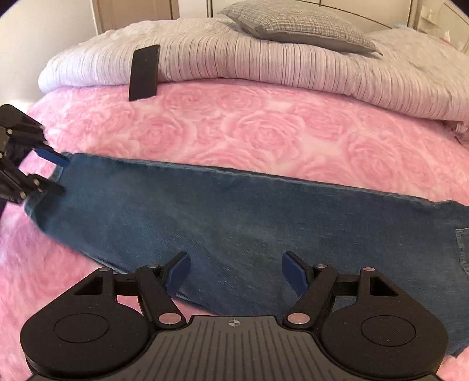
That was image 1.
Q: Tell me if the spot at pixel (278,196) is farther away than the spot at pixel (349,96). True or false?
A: False.
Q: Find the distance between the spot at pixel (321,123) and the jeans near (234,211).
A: About 25 cm.
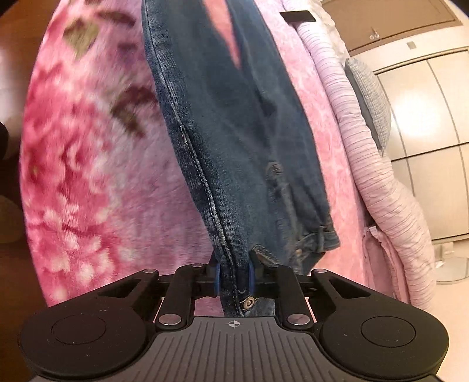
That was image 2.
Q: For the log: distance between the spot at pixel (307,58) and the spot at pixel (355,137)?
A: About 33 cm.
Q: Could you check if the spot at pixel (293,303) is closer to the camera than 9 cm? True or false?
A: True.
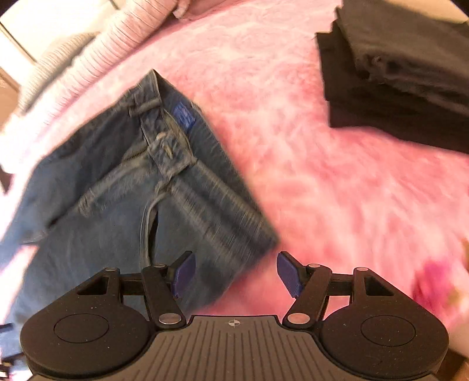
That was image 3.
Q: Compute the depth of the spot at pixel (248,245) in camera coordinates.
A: About 19 cm.
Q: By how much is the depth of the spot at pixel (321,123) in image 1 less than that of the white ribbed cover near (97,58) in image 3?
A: 10 cm.
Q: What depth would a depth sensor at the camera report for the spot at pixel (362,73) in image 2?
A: About 65 cm.
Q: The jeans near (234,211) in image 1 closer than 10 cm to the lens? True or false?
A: False.
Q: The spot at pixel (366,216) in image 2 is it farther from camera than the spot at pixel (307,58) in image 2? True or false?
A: True.
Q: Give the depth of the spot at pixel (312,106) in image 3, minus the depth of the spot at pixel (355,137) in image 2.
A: -42 cm.
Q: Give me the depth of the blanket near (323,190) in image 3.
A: About 20 cm.
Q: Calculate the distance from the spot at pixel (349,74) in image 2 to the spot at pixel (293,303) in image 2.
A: About 91 cm.
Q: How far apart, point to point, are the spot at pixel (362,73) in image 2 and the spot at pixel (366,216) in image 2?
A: About 58 cm.
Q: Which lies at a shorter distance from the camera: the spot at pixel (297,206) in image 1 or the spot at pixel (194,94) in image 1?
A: The spot at pixel (297,206) in image 1.
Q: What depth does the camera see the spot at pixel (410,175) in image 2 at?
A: About 149 cm.
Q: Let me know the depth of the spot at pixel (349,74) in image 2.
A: About 65 cm.
